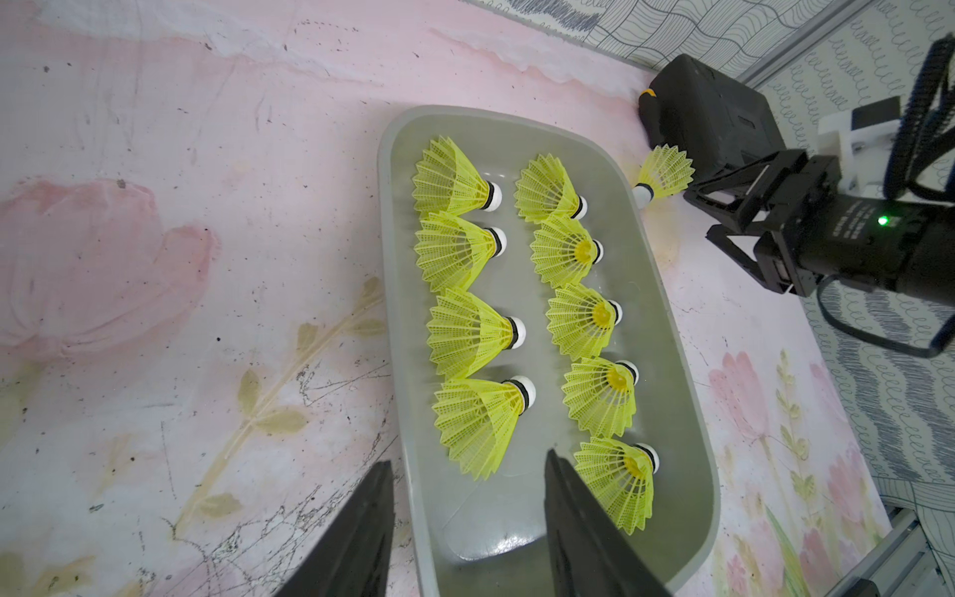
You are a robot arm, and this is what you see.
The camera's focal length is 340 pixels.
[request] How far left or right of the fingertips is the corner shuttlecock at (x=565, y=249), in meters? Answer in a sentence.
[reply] The lateral shift required before the jaws line up with the corner shuttlecock at (x=565, y=249) is 0.094 meters right.
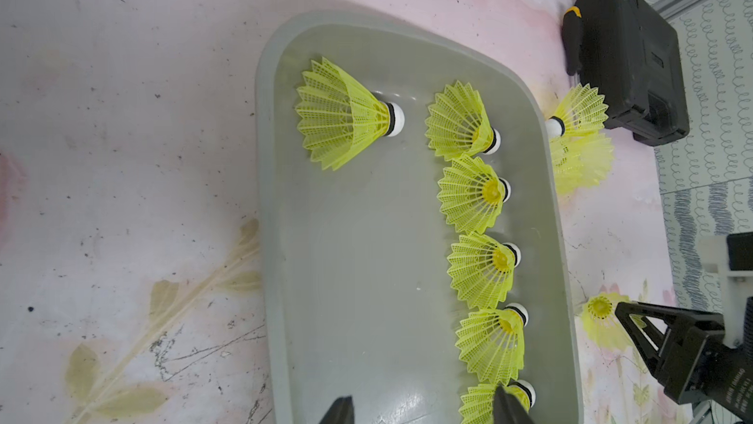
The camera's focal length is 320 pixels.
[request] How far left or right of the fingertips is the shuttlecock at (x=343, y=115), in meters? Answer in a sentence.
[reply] The lateral shift required before the jaws line up with the shuttlecock at (x=343, y=115) is 0.054 meters left.
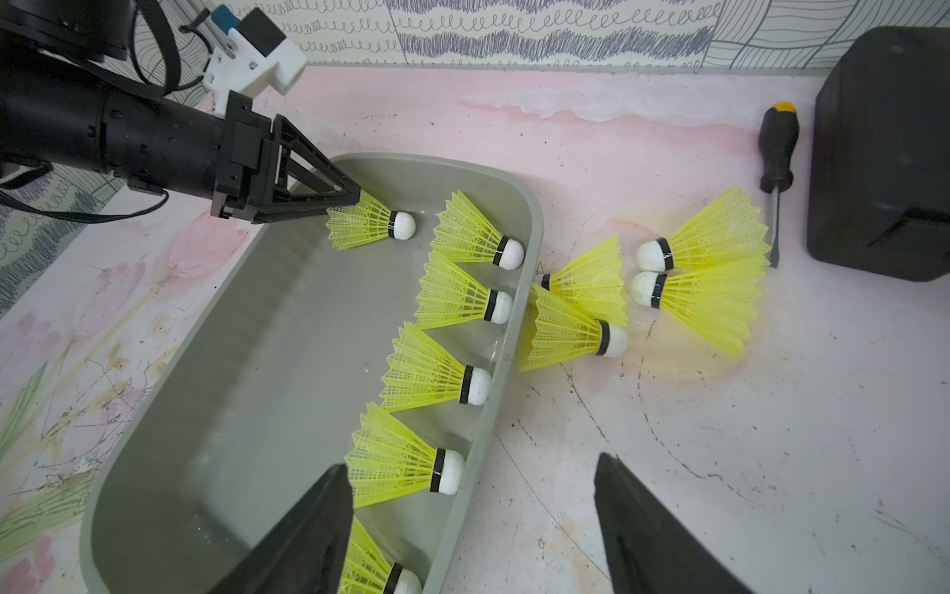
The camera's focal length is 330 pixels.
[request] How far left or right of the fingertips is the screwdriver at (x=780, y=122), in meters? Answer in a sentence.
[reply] The lateral shift required before the jaws line up with the screwdriver at (x=780, y=122) is 0.270 meters right.
